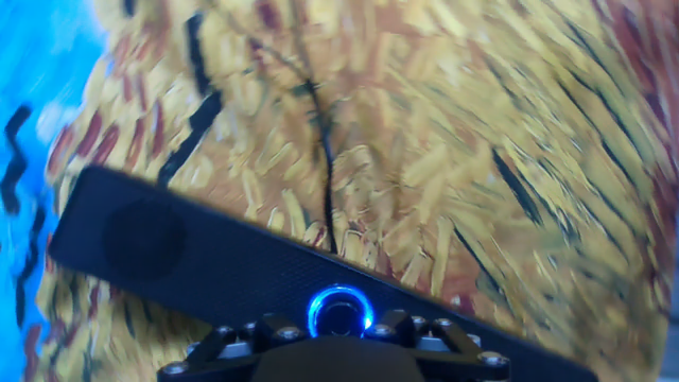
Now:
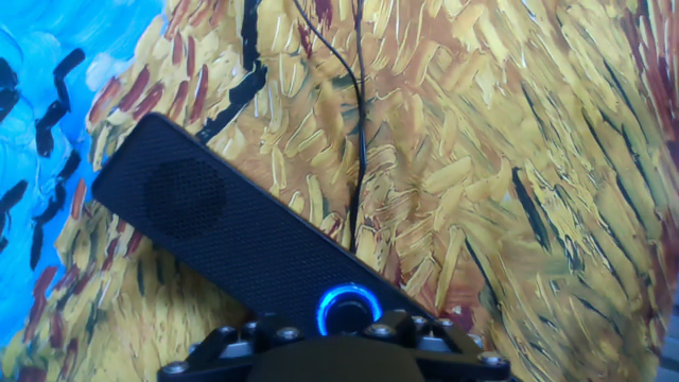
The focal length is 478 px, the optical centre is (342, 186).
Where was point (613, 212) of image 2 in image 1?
[602, 175]
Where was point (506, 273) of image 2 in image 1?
[503, 255]
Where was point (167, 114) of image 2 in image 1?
[127, 153]
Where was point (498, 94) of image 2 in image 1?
[463, 74]
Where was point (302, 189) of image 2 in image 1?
[280, 204]
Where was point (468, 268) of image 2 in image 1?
[461, 257]
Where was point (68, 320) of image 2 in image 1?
[63, 375]
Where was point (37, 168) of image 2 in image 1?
[8, 227]
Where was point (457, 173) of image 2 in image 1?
[436, 162]
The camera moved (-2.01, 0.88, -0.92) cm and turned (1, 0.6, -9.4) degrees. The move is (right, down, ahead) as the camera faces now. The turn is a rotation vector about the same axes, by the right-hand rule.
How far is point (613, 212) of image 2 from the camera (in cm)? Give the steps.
In image 1: (602, 175)
Lens distortion: small
Corrected for the turn = (602, 175) rotated by (-1, -0.6, 9.4) degrees = (593, 225)
Shift in x = 593 - 613 = -20 px
Pixels from centre = 593 - 342 = 251 px
Depth = (focal length × move right - pixels from centre × move ahead) / shift = (478 × (-2.01) - 251 × (-0.92)) / (-20) = (-960.78 - (-230.92)) / (-20) = -729.86 / (-20) = 36.5 cm
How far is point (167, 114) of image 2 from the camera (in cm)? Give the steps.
In image 1: (127, 153)
Lens distortion: small
Corrected for the turn = (127, 153) rotated by (-1, -0.6, 9.4) degrees = (129, 126)
Shift in x = 129 - 167 = -38 px
Pixels from centre = 129 - 342 = -213 px
Depth = (focal length × move right - pixels from centre × move ahead) / shift = (478 × (-2.01) - (-213) × (-0.92)) / (-38) = (-960.78 - 195.96) / (-38) = -1156.74 / (-38) = 30.4 cm
